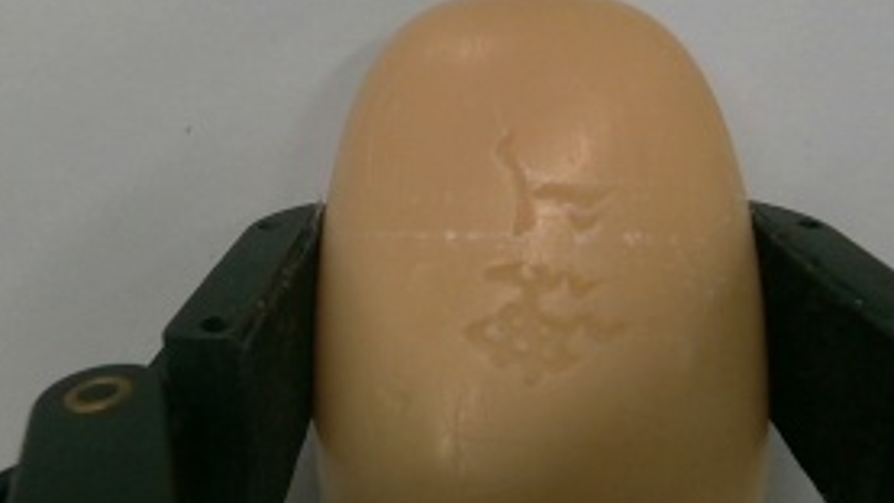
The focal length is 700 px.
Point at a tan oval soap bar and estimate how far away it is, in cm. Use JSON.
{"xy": [543, 407], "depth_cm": 6.9}
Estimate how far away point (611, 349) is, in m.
0.071
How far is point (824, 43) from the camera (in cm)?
12.2
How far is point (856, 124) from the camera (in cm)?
11.7
